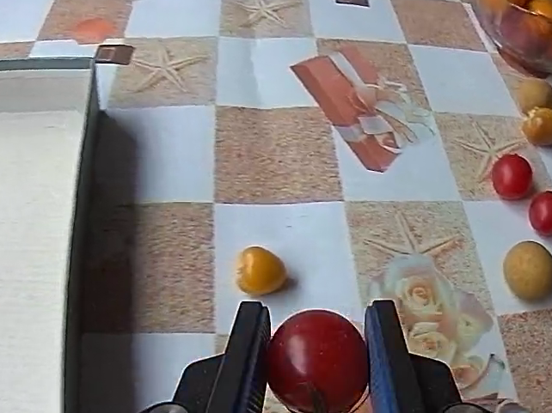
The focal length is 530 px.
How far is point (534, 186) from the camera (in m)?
0.286
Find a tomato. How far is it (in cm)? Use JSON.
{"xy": [319, 355], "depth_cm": 10.8}
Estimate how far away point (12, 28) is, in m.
0.314
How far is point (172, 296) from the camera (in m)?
0.217
